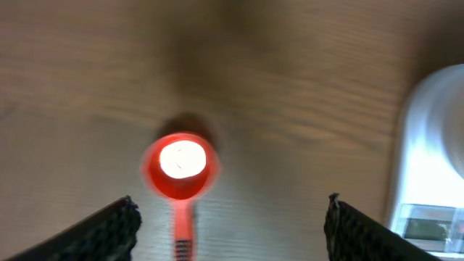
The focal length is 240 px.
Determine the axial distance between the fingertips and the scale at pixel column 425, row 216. Approx. 114 mm
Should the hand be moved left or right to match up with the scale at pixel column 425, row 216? Right
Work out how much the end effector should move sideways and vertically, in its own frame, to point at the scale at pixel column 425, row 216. 206 mm to the right / 120 mm down
